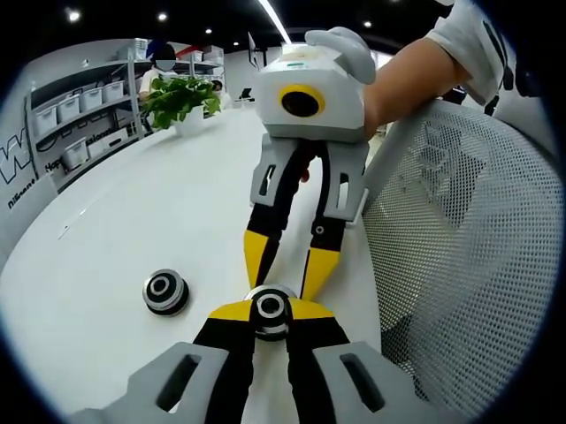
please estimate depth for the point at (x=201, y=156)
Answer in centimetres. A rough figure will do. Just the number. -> 43
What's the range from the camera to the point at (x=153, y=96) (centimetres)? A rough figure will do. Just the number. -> 54
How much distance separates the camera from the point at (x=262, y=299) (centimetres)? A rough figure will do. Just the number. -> 12
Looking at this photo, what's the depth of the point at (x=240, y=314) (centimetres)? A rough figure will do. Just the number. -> 9
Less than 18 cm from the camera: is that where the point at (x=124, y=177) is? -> no
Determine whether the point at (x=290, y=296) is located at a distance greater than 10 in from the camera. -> no
